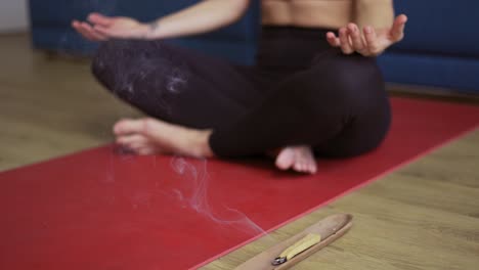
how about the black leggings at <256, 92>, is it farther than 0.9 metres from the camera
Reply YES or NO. YES
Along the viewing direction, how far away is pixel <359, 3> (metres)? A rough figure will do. 1.9
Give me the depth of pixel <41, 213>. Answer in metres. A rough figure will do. 1.7
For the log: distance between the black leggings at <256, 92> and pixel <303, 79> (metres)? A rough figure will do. 0.3
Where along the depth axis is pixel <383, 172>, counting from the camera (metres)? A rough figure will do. 1.9
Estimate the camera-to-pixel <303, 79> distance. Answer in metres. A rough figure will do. 1.8
